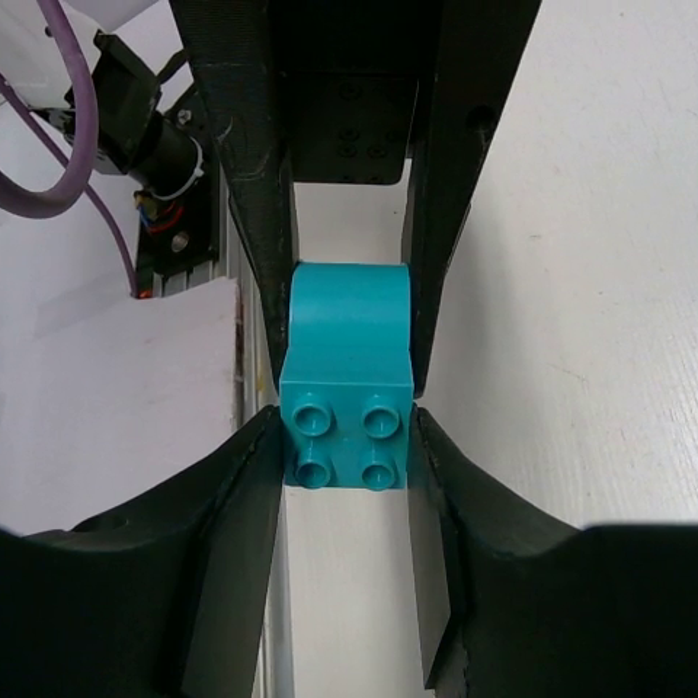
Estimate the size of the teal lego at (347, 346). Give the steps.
Actual size ~ 5.9 cm
Opposite edges: (344, 485), (349, 264)
Size in pixels = sqrt((349 - 344)**2 + (485 - 264)**2) = 221 px
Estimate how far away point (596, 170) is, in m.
0.360
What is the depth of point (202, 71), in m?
0.131
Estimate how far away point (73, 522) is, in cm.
48.4
